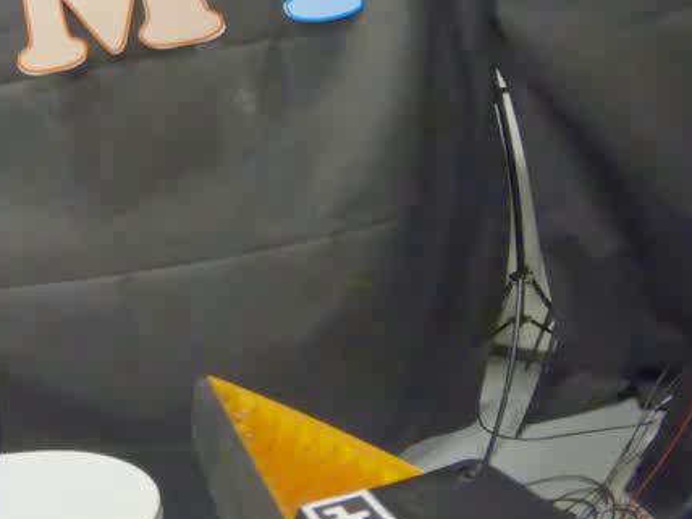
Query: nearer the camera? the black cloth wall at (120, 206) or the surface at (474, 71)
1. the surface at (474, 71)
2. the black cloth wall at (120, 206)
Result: 2
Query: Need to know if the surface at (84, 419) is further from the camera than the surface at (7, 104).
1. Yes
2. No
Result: 1
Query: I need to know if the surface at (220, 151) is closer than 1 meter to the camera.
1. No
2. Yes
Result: 2
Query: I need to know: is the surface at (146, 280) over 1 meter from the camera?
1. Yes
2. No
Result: 2
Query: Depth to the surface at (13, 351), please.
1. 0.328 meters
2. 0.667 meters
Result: 2
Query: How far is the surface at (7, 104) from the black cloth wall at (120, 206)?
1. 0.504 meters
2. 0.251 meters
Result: 2
